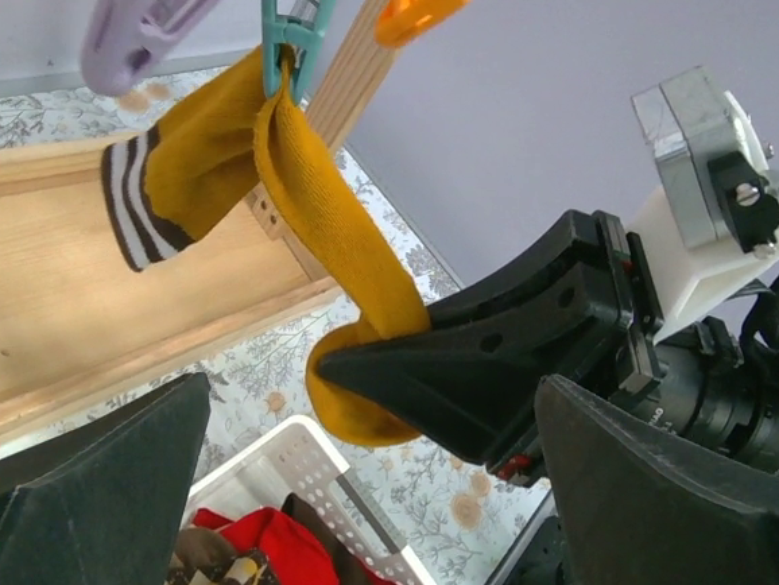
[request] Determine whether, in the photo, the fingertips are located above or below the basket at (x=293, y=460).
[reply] above
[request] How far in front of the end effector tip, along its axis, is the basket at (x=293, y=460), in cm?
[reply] about 15.0 cm
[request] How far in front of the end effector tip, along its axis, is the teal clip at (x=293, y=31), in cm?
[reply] about 10.6 cm
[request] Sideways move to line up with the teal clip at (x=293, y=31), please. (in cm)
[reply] 2.7 cm to the left
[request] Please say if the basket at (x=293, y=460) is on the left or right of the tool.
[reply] left
